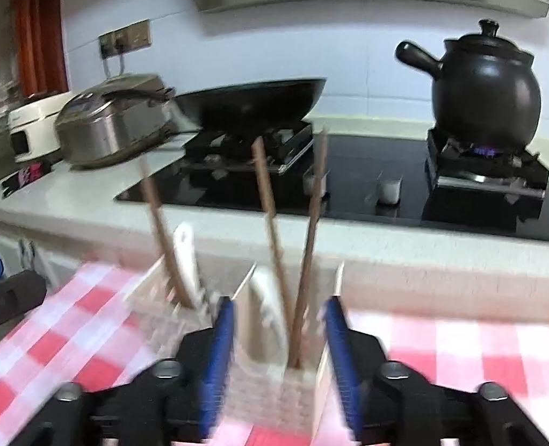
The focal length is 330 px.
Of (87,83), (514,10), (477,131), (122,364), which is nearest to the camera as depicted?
(122,364)

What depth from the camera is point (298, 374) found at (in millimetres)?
203

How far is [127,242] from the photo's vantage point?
1.506 feet

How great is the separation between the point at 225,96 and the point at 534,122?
0.513 meters

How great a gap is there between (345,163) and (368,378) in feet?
1.782

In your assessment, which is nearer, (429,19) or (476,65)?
(476,65)

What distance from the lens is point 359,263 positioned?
34.1 cm

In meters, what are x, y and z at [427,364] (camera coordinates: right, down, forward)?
(0.165, 0.152, 0.307)

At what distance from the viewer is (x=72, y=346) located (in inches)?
14.18

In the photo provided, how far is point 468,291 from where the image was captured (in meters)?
0.311

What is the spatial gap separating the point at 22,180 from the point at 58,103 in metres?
0.323

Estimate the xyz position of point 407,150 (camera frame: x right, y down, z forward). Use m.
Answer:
(0.281, -0.153, 0.651)

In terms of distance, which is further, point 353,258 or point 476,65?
point 476,65

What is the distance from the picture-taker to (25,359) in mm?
330

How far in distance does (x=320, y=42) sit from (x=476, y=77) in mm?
486

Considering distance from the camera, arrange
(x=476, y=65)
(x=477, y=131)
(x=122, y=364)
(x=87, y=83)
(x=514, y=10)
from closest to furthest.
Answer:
(x=122, y=364)
(x=476, y=65)
(x=477, y=131)
(x=514, y=10)
(x=87, y=83)

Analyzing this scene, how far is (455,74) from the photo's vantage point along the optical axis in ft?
1.419

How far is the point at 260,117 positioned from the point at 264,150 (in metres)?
0.062

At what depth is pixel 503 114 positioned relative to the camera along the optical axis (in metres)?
0.404

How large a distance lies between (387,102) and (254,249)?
0.628 metres

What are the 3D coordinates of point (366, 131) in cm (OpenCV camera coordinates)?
(23.5, -23.6, 80.8)

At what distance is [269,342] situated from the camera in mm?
272
